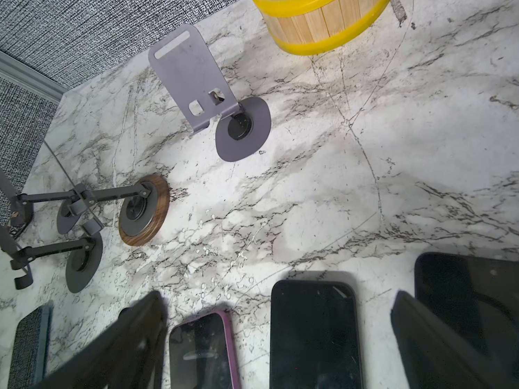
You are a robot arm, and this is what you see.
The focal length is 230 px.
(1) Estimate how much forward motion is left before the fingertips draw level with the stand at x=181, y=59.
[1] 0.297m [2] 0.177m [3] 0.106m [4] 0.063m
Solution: [2]
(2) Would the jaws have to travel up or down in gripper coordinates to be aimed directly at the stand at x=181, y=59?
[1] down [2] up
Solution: [2]
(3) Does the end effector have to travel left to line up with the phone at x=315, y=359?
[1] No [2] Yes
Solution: [1]
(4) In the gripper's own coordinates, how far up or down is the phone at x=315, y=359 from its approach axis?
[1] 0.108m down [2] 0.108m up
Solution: [1]
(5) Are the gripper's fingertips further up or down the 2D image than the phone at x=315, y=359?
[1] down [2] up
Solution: [2]
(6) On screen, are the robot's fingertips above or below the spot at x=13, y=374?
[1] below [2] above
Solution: [2]
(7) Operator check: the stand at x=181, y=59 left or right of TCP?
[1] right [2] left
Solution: [2]
